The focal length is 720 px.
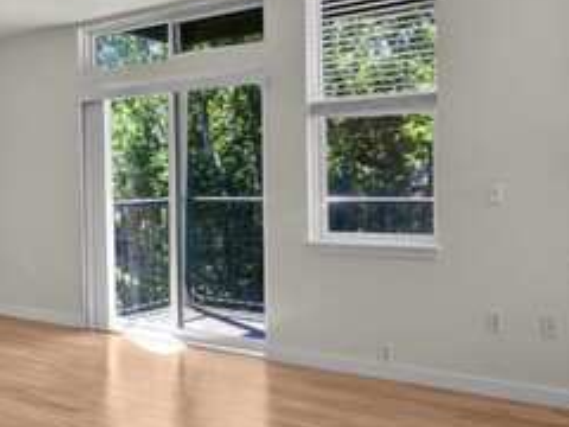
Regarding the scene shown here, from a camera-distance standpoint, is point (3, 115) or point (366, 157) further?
point (3, 115)

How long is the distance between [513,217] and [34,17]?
3878 millimetres

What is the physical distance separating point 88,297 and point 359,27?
10.3 ft

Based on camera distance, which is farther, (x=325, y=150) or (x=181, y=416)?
(x=325, y=150)

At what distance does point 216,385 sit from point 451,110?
2.15 m

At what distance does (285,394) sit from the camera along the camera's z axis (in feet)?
14.2

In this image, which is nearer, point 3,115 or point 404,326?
point 404,326

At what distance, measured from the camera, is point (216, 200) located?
5.53 m

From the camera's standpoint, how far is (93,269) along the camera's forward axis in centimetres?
603

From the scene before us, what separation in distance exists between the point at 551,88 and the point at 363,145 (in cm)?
112

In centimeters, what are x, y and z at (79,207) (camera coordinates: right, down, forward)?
(-178, -5, 603)

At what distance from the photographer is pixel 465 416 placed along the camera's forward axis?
406 cm

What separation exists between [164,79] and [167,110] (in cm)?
27

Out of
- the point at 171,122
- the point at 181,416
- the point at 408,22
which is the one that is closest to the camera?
the point at 181,416

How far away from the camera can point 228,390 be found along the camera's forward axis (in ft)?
14.3

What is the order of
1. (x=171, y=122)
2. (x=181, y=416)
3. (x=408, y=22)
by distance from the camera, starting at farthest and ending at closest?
(x=171, y=122), (x=408, y=22), (x=181, y=416)

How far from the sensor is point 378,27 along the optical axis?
15.5ft

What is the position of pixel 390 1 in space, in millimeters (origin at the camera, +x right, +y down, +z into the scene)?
(625, -1328, 4674)

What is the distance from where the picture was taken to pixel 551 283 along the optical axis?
4251mm

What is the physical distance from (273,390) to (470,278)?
131 centimetres

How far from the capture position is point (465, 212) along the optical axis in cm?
446

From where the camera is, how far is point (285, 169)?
197 inches

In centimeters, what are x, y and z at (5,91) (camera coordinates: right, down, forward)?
(-262, -115, 643)
